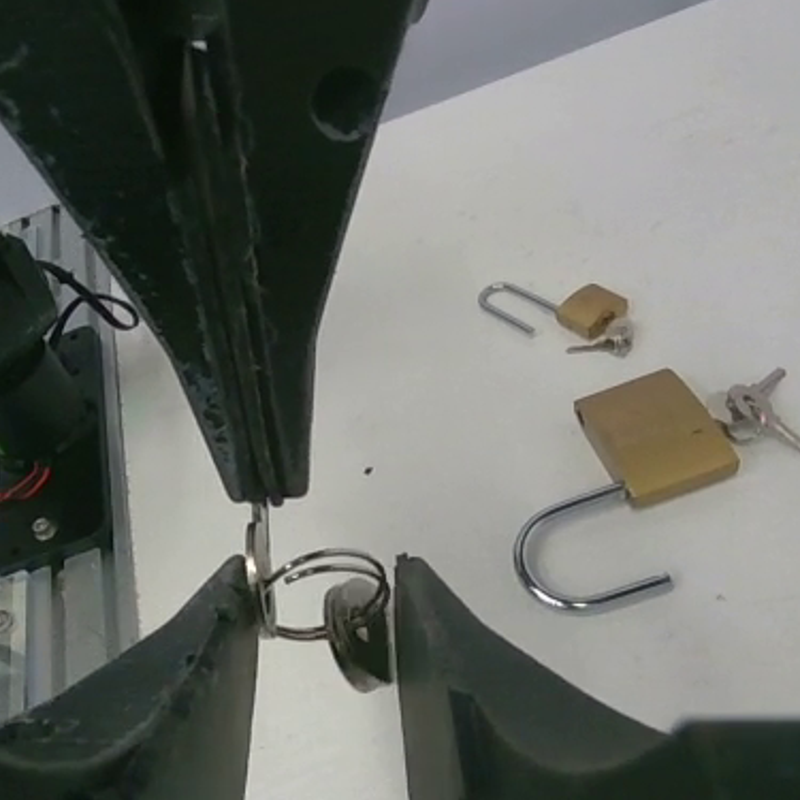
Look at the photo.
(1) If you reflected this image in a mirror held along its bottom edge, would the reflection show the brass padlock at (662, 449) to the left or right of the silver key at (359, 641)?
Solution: right
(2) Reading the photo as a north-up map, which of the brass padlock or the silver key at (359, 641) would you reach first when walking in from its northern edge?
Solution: the brass padlock
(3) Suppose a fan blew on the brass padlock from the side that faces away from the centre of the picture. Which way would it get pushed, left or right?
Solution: left
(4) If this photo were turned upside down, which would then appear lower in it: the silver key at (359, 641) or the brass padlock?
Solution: the brass padlock
